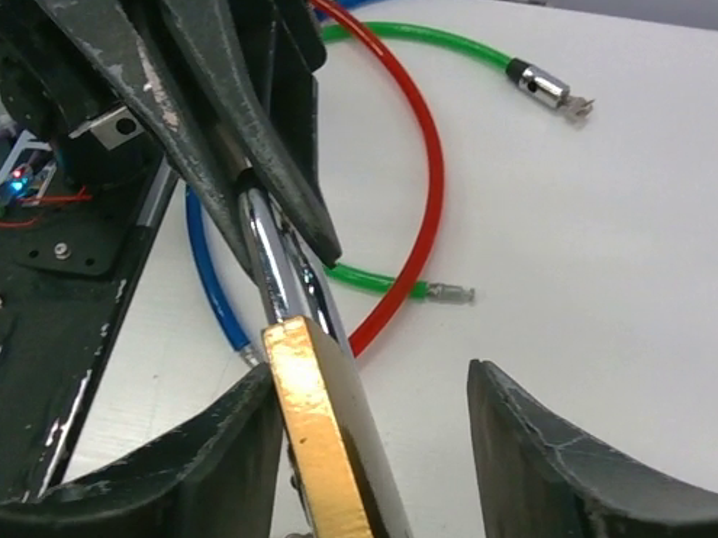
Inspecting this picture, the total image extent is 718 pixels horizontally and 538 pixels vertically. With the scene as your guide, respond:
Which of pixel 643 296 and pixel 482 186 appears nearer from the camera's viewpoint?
pixel 643 296

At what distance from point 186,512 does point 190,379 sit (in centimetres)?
34.7

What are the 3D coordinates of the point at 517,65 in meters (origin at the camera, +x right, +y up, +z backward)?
(0.139, 0.177, -0.551)

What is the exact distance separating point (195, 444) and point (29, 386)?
0.359 meters

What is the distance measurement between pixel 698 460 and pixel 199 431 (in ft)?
1.260

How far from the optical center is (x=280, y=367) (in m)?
0.115

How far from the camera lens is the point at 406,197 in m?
0.489

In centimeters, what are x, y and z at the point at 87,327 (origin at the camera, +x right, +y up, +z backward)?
(-18.0, -3.9, -42.2)

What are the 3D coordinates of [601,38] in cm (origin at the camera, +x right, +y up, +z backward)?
(23.3, 22.1, -60.2)

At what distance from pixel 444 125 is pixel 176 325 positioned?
0.274 metres

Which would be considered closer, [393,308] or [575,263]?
[393,308]

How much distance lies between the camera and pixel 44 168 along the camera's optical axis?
19.06 inches

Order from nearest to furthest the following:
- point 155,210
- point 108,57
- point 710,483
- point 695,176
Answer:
point 108,57, point 710,483, point 155,210, point 695,176

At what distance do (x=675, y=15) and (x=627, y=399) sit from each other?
0.452 m

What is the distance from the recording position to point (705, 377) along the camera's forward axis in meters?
0.413

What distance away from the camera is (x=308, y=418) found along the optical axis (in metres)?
0.108

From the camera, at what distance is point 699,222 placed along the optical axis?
48.6 cm

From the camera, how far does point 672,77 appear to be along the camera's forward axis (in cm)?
57.5

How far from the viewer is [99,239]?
0.451 m

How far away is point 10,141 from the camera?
1.686 ft

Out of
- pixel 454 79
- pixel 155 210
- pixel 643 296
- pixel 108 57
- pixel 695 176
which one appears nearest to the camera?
pixel 108 57

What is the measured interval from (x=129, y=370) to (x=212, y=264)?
91 millimetres
